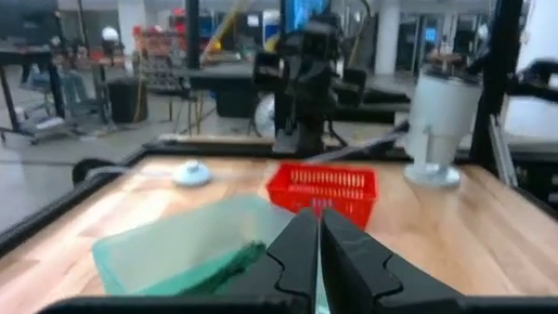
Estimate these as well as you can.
[request] Tell me which of the spot at (66, 151) and the spot at (117, 4) is more distant from the lens.
A) the spot at (117, 4) B) the spot at (66, 151)
[reply] A)
[request] Tell me which of the spot at (367, 174) and the spot at (412, 22) is more distant from the lens.
A) the spot at (412, 22) B) the spot at (367, 174)
[reply] A)
[request] Tell me which of the spot at (283, 275) and the spot at (247, 223) is more distant from the lens.
A) the spot at (247, 223) B) the spot at (283, 275)
[reply] A)
[request] i need the depth for the spot at (44, 73)
A) 27.77 meters B) 13.67 meters C) 6.73 meters D) 3.31 meters
[reply] D)
